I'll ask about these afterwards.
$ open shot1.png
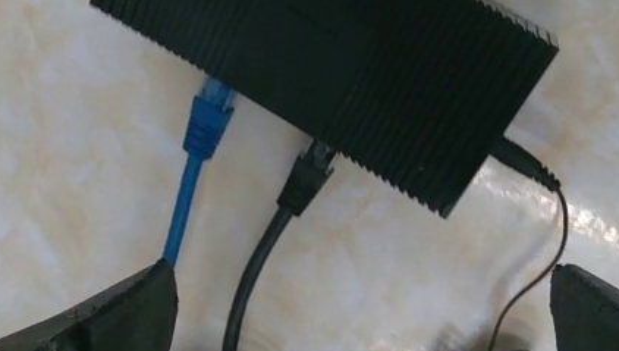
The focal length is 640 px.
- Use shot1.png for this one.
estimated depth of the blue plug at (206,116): 23.5 cm
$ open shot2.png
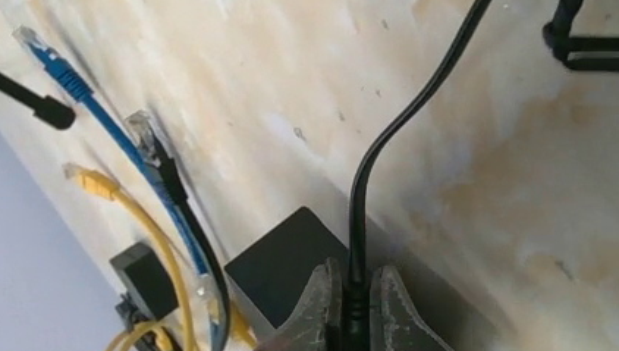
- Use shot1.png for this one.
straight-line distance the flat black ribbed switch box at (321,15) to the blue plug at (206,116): 6.1 cm
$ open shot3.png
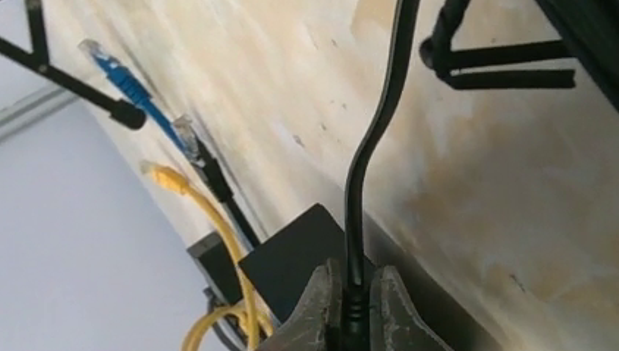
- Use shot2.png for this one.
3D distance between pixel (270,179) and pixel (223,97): 3.1 cm
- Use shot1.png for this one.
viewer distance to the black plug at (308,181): 22.9 cm
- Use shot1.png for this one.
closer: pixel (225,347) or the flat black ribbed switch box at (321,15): The flat black ribbed switch box at (321,15)
